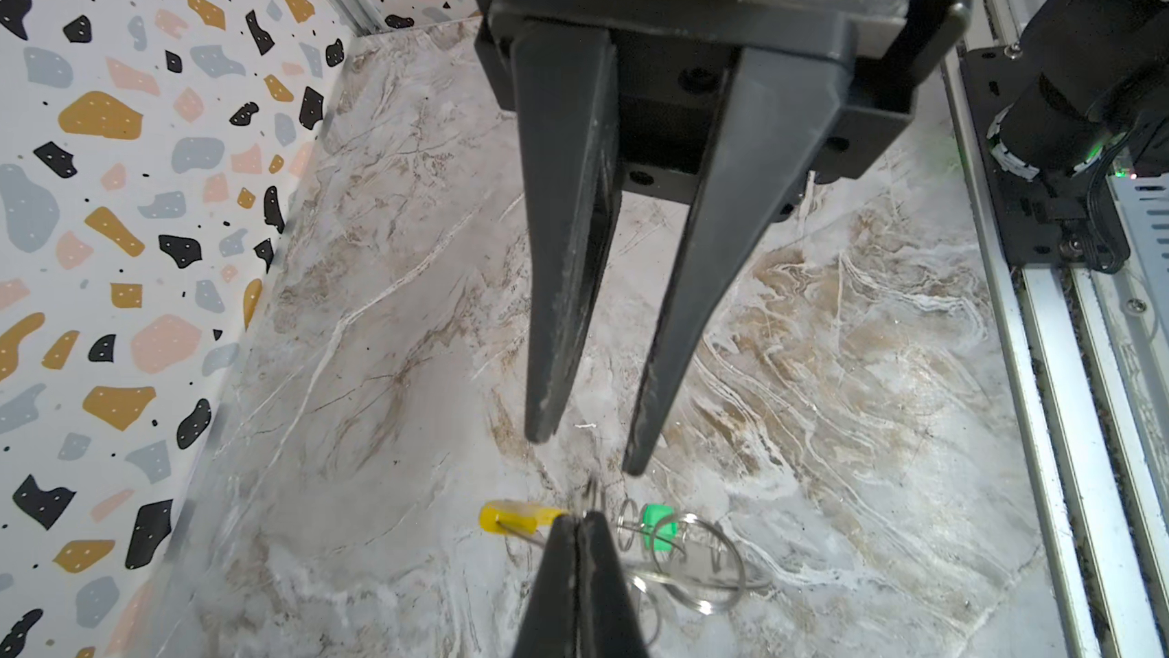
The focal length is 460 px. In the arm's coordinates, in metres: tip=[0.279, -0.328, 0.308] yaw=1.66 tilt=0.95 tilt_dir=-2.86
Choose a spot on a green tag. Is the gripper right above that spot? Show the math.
Green tag: pixel (659, 525)
Spot straight below the gripper: (671, 533)
Error right in the picture ≈ -0.009 m
Error up in the picture ≈ 0.005 m
Picture right, in the arm's axes = (cos(yaw), sin(yaw)) = (cos(1.66), sin(1.66)) = (-0.089, 0.996)
Picture up, in the arm's axes = (-sin(yaw), cos(yaw)) = (-0.996, -0.089)
Move = error right × picture right + error up × picture up = -0.009 × (-0.089, 0.996) + 0.005 × (-0.996, -0.089) = (-0.004, -0.009) m
Target = tip + move = (0.279, -0.328) + (-0.004, -0.009) = (0.275, -0.337) m
Distance to move = √((-0.004)² + (-0.009)²) = 0.010 m
Lined up (within 0.02 m)? 0.010 < 0.02, so yes
